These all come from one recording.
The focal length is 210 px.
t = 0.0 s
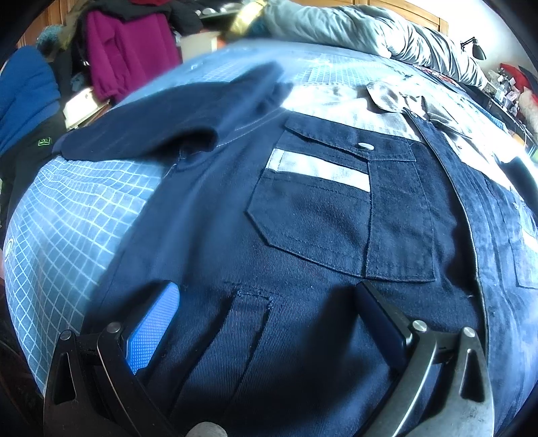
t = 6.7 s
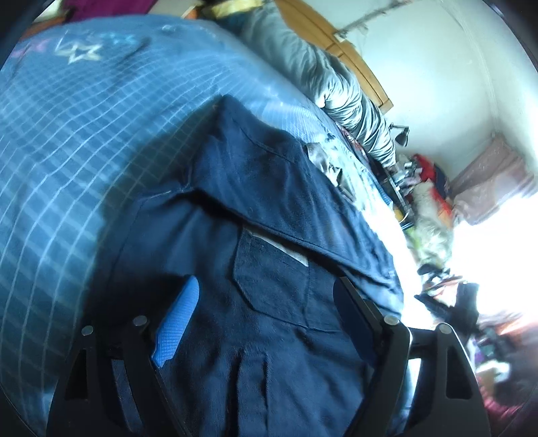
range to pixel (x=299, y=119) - 531 mm
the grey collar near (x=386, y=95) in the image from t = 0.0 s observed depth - 261 mm
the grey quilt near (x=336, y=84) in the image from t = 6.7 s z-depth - 901 mm
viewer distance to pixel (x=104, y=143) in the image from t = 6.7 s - 106 mm
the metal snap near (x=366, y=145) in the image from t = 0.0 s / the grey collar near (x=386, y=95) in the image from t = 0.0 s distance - 191 mm
